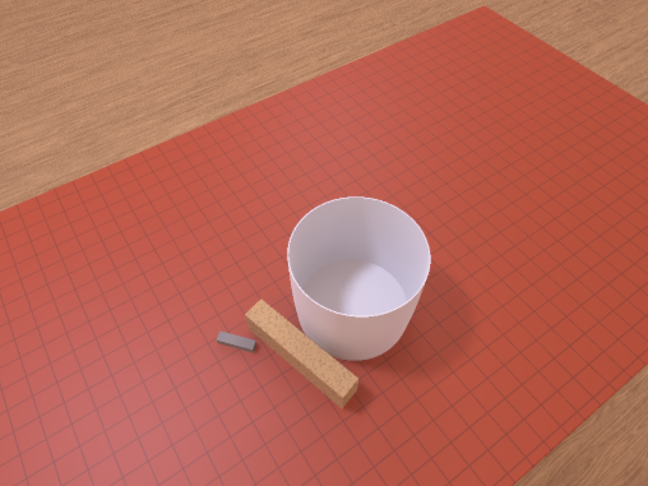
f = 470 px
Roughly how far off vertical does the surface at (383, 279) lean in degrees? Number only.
89
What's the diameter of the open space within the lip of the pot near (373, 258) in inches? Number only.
7.6
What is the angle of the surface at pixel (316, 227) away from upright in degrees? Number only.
1
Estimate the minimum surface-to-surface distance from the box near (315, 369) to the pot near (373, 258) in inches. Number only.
0.3
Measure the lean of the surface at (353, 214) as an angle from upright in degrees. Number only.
1
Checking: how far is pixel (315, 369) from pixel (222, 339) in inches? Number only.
6.5
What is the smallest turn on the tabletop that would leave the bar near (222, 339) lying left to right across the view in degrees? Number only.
16
